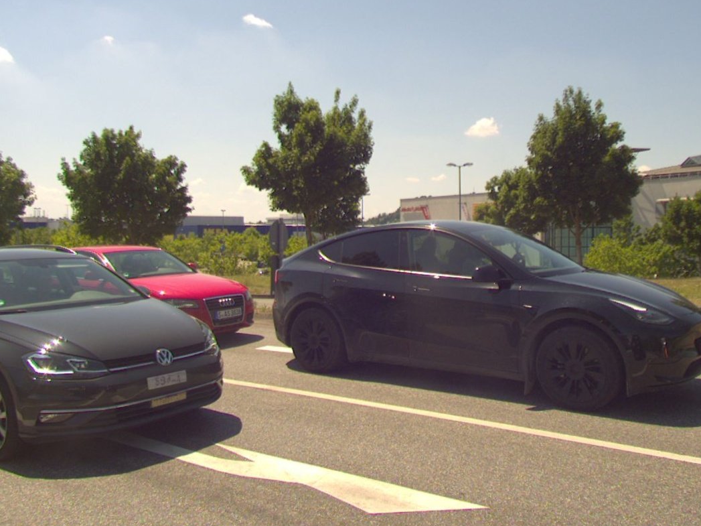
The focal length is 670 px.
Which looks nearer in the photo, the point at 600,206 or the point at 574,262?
the point at 574,262

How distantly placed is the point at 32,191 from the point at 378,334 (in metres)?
44.0

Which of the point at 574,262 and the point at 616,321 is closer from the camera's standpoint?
the point at 616,321

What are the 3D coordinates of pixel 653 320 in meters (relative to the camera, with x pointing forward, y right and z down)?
(5.47, 2.50, 0.46)

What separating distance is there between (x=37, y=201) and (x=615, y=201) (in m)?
34.0

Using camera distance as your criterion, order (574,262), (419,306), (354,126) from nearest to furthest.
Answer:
1. (419,306)
2. (574,262)
3. (354,126)

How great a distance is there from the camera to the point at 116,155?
37.5 meters

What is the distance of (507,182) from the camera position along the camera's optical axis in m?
38.4

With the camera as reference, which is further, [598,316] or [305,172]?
[305,172]

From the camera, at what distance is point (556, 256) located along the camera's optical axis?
730cm

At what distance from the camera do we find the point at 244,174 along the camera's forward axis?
94.7ft

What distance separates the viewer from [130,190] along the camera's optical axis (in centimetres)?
3717

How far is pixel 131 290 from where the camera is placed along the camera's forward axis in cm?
617

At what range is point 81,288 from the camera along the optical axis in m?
6.18

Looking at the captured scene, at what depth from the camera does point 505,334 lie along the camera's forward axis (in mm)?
5977

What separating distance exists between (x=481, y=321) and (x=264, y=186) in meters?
22.8

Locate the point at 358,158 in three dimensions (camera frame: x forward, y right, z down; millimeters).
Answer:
(29933, 382, -4577)

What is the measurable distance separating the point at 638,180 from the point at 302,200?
1482cm

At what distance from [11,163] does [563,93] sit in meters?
34.5

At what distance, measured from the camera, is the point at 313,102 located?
2910 centimetres

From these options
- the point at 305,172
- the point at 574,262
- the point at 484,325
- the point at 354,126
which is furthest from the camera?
the point at 354,126

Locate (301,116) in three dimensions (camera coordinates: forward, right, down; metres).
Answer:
(29.03, -2.14, -6.21)

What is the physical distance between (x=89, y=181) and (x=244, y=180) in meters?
15.1
